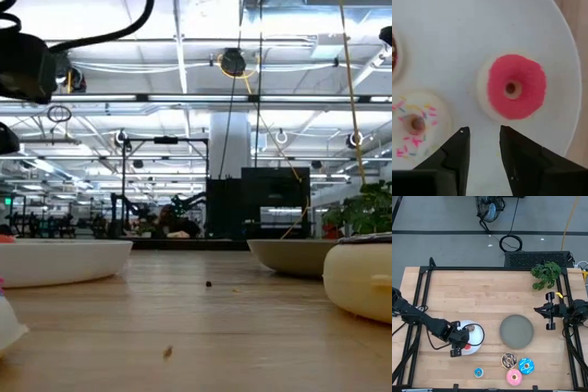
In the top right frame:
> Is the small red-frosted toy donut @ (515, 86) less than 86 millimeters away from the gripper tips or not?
yep
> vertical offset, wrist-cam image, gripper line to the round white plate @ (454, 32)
up 57 millimeters
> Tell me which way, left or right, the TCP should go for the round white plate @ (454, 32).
left
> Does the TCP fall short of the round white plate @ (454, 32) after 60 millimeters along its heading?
nope
